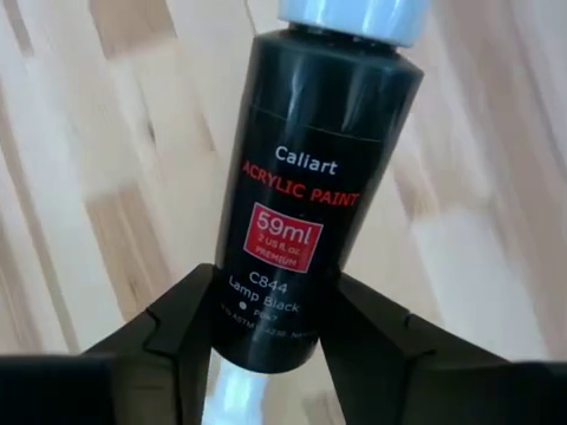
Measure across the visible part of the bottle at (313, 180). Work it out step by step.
Real span ≈ 3.0 cm
Opposite edges: (230, 165), (374, 192)
Span in pixels = √((374 - 230)² + (192 - 165)²) = 147 px
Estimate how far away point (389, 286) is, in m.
0.21
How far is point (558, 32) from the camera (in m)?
0.19
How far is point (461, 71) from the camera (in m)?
0.20
